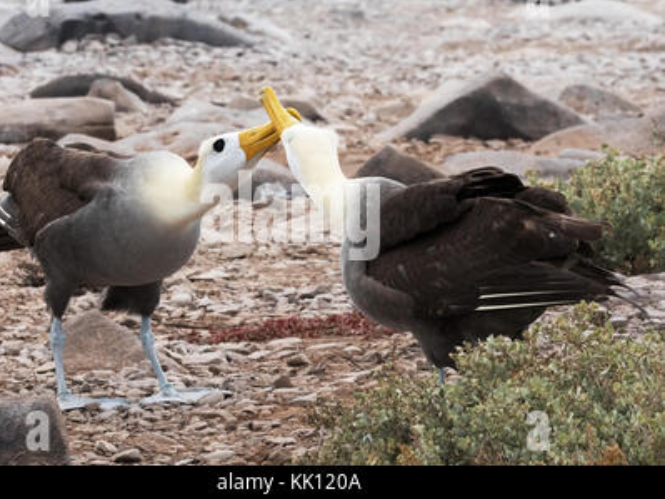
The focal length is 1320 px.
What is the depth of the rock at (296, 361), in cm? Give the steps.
Opposite edges: (286, 362), (309, 360)
True size ≈ 12.5 cm
Apparent size = √((309 - 286)² + (362 - 360)²) = 23 px
Depth = focal length · true size / apparent size = 1320 · 12.5 / 23 = 717.4 cm
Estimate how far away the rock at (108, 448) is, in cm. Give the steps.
Opposite edges: (94, 442), (116, 453)
True size ≈ 10.9 cm
Apparent size = √((116 - 94)² + (453 - 442)²) = 25 px
Depth = focal length · true size / apparent size = 1320 · 10.9 / 25 = 575.5 cm
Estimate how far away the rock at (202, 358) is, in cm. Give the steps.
Opposite edges: (183, 360), (226, 358)
True size ≈ 24.6 cm
Apparent size = √((226 - 183)² + (360 - 358)²) = 43 px
Depth = focal length · true size / apparent size = 1320 · 24.6 / 43 = 755.2 cm
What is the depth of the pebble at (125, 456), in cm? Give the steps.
Opposite edges: (113, 456), (142, 456)
True size ≈ 12.8 cm
Apparent size = 142 - 113 = 29 px
Depth = focal length · true size / apparent size = 1320 · 12.8 / 29 = 582.6 cm
